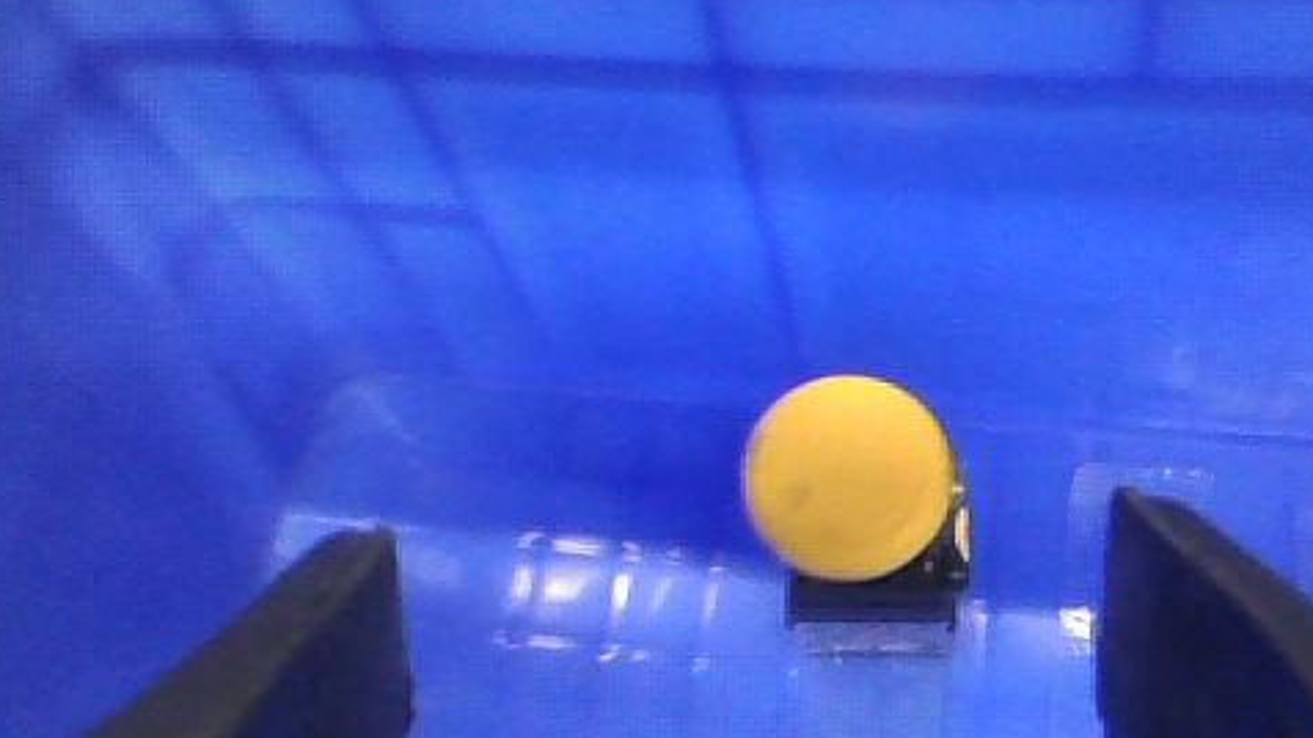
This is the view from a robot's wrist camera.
### Check whether the width of the yellow button located at column 851, row 469 is under 5.4 cm.
Yes

